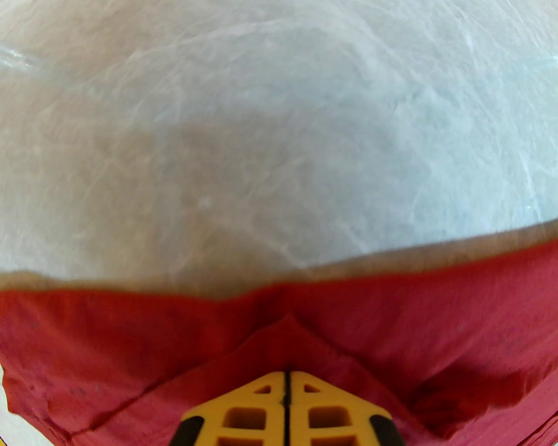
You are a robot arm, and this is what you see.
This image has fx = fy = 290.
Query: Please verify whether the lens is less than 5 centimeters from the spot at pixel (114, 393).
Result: No.
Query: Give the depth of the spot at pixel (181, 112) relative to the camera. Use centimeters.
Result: 8.5
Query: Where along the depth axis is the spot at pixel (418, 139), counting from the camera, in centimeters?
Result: 8.7
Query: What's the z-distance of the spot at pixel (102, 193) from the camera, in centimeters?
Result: 9.0
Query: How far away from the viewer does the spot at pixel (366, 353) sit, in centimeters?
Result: 9.1
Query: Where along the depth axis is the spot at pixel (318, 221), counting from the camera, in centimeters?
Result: 9.1
